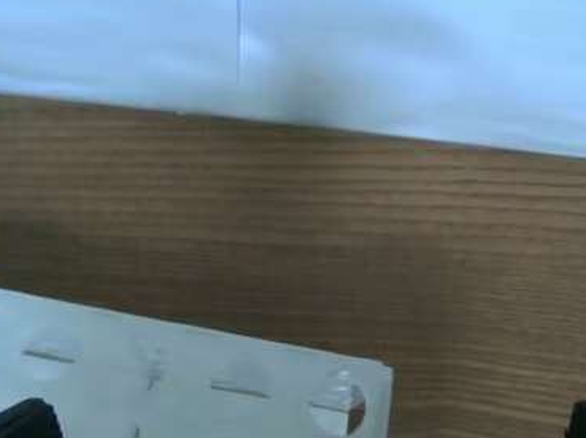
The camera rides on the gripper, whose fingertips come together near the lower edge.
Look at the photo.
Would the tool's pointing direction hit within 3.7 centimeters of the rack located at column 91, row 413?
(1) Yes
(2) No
(2)
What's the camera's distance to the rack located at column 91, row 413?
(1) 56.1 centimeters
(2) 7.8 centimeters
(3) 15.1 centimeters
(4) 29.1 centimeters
(3)
